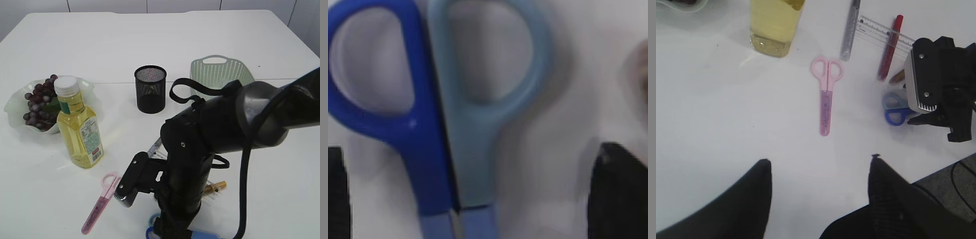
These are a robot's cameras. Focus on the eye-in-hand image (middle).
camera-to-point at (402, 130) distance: 12 cm
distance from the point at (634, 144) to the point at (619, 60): 2 cm
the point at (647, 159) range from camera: 13 cm
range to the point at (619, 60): 12 cm
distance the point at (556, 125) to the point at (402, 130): 4 cm
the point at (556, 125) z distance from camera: 13 cm
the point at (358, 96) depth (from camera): 13 cm
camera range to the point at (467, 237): 13 cm
